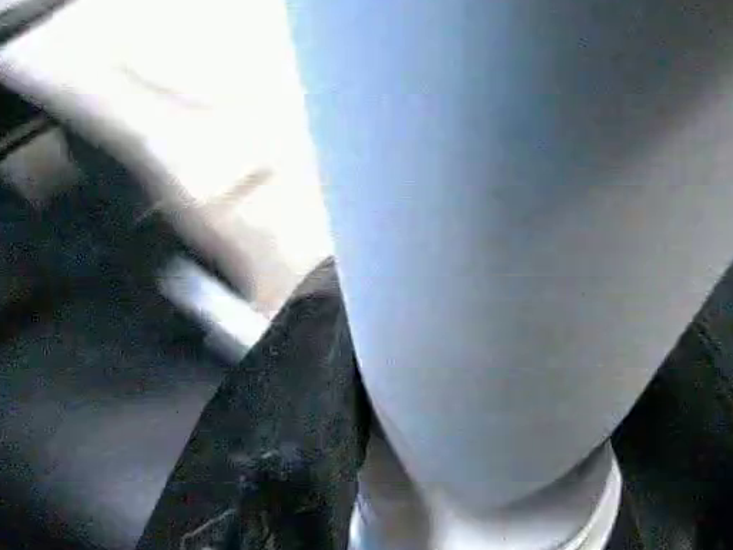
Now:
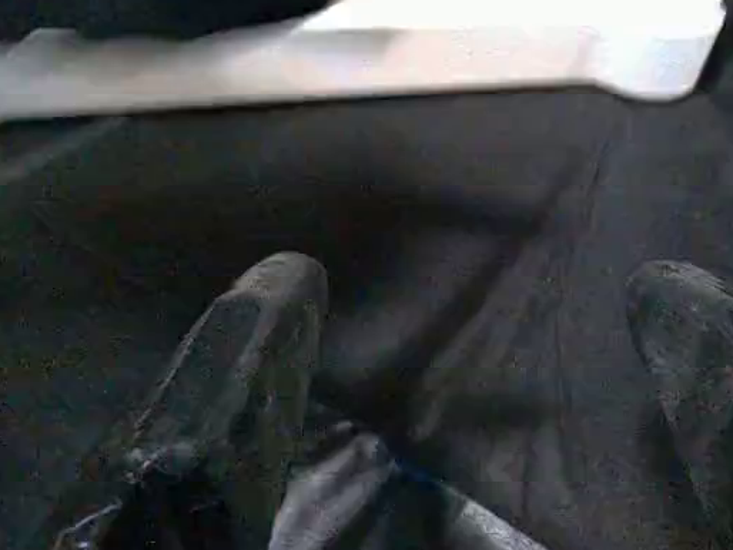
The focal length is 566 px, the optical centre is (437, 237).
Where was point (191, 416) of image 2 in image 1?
on the gripper
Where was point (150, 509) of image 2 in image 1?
on the gripper
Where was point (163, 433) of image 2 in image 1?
on the gripper
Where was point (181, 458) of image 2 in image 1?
on the gripper
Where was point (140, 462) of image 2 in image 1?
on the gripper
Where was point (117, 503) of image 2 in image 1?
on the gripper
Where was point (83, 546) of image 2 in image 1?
on the gripper
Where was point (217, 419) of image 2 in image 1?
on the gripper
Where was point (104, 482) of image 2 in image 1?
on the gripper
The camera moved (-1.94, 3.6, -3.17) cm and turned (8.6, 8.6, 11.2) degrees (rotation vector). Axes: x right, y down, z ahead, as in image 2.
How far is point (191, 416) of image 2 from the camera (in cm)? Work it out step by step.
In image 1: it moves with the camera, so can't triangulate
Estimated depth: about 6.1 cm
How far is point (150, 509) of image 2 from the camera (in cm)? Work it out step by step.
In image 1: it moves with the camera, so can't triangulate
Estimated depth: about 5.4 cm
